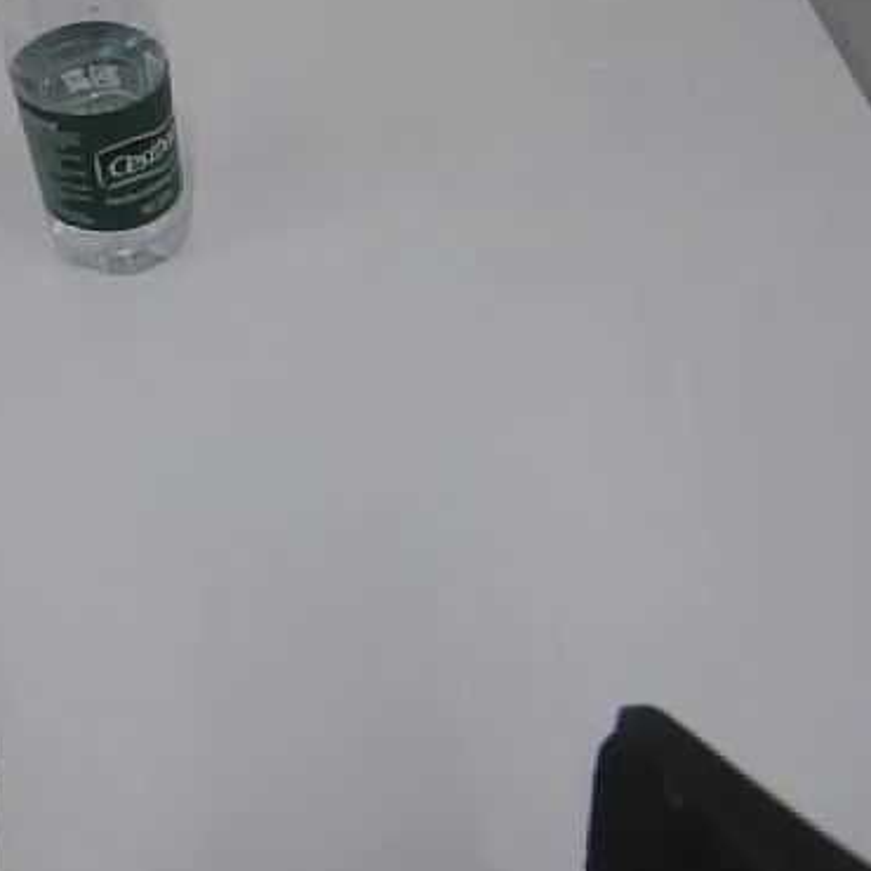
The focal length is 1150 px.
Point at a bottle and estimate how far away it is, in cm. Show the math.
Position in the image: (97, 128)
Opposite edges: (24, 137), (172, 106)
Apparent span = sqrt((172 - 24)^2 + (137 - 106)^2) = 151 px
Physical span ≈ 5.7 cm
Distance = focal length * physical span / apparent span = 1150 * 5.7 / 151 = 43.4 cm
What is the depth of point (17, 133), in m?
0.535
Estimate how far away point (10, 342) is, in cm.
45.9
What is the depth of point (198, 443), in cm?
42.2
